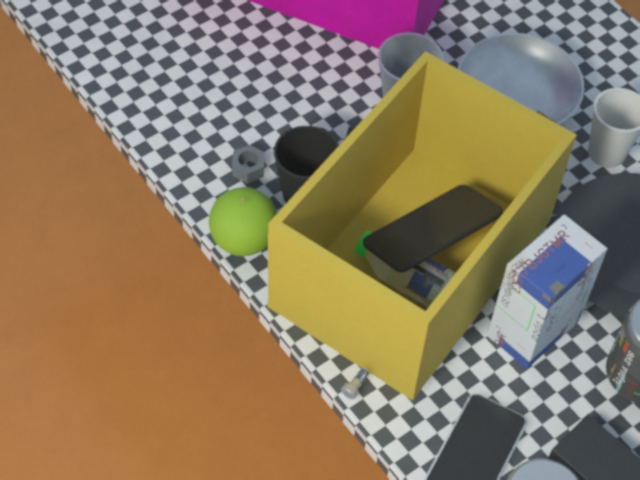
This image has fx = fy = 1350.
which is deeper the nut at (248, 171) or the box at (545, 291)
A. the nut B. the box
A.
Would the cup at (301, 156) be more than 4 m from the camera in this shot?
A. No B. Yes
A.
Measure how far the nut at (248, 171) and the bowl at (527, 73) are from each other.
A. 0.40 m B. 0.19 m
A.
depth of the bowl at (527, 73)
A. 1.02 m B. 1.76 m C. 3.03 m
B.
whats closer to the camera the point at (41, 84) or the point at (475, 99)
A. the point at (41, 84) B. the point at (475, 99)
B.
Find the distance between the point at (454, 474) and the camera.
A. 3.15 m B. 1.44 m C. 6.92 m
B.
